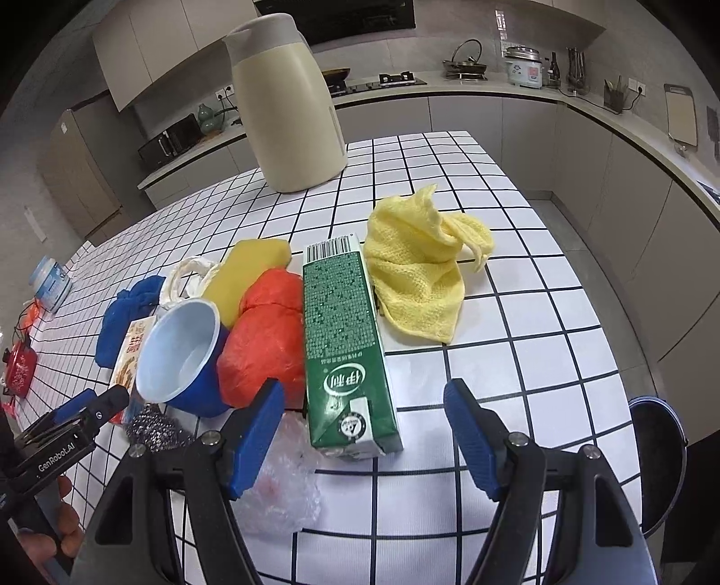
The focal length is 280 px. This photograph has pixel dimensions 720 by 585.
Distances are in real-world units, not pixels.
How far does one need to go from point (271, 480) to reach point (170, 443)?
8.5cm

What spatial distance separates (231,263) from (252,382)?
14.8 cm

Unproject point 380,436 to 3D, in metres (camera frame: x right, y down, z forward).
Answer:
(0.007, 0.049, 0.099)

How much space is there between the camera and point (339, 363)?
12.2cm

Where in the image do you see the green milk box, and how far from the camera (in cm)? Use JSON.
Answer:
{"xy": [344, 342], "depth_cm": 12.8}

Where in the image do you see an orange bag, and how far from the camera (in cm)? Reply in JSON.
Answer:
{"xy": [266, 347], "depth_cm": 14.1}

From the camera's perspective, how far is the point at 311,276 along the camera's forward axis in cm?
15.8

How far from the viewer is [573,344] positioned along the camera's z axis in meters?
0.147

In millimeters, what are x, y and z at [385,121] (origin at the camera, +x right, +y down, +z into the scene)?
(132, -1026, 1251)

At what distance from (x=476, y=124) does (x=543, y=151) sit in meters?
0.503

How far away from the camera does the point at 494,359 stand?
0.158m

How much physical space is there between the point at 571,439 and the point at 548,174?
1.958 m

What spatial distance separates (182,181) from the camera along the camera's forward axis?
1482mm

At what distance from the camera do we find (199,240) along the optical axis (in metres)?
0.343

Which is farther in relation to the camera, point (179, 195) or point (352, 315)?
point (179, 195)

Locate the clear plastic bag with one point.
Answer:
[279, 486]

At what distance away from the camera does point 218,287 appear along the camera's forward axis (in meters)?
0.224

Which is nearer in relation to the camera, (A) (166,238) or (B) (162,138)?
(A) (166,238)

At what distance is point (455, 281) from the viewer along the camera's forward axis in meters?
0.192

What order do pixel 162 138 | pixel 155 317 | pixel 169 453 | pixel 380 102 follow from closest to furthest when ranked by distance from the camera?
pixel 169 453 < pixel 155 317 < pixel 380 102 < pixel 162 138
